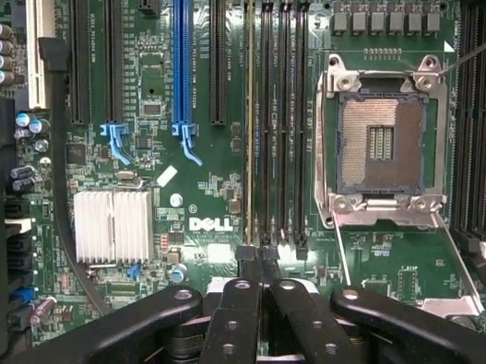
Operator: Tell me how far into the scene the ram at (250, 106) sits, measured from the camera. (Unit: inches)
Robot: 8.2
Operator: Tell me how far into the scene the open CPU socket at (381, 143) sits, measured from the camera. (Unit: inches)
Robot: 8.4
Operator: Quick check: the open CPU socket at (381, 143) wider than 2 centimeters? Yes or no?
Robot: yes
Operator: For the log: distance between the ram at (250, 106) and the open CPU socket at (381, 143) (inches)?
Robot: 3.2
